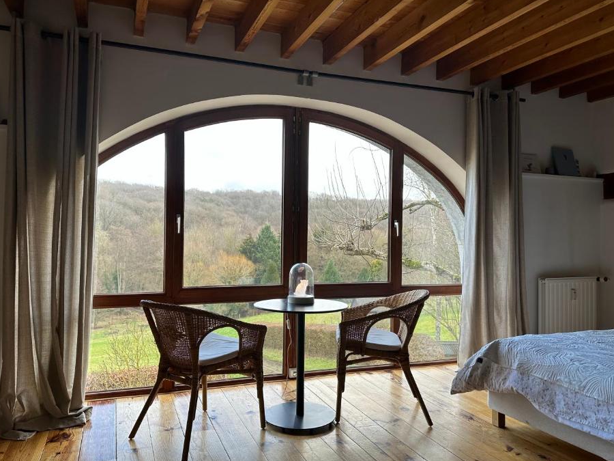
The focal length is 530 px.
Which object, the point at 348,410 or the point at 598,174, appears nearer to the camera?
the point at 348,410

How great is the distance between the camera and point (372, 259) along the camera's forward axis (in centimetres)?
434

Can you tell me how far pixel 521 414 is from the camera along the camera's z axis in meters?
2.84

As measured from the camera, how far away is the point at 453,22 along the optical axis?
11.4ft

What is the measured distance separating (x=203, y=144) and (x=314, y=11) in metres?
1.29

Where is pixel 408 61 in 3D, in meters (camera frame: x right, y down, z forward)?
(0.78, -1.30, 4.04)

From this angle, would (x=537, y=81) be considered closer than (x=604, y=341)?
No

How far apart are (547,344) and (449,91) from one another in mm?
2247

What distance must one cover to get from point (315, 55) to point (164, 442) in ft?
9.08

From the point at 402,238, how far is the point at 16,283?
287 centimetres

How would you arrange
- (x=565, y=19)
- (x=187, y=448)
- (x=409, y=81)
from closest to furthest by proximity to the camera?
(x=187, y=448) < (x=565, y=19) < (x=409, y=81)

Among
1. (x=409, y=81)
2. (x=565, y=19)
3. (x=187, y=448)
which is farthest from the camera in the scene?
(x=409, y=81)

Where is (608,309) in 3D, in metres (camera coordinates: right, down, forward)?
(2.71, 0.71, 4.74)

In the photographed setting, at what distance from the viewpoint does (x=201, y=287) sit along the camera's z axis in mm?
3782

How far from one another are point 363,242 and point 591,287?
213 cm

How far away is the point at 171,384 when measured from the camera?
12.1ft

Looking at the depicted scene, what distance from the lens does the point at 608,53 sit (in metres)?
3.72

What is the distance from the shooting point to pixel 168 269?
3.69 metres

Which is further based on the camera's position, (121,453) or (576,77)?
(576,77)

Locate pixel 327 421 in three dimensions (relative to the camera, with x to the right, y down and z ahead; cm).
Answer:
(12, 111, 305)

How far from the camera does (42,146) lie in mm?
3058

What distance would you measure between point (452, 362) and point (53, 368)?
3.15 meters

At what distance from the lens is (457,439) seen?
288 cm
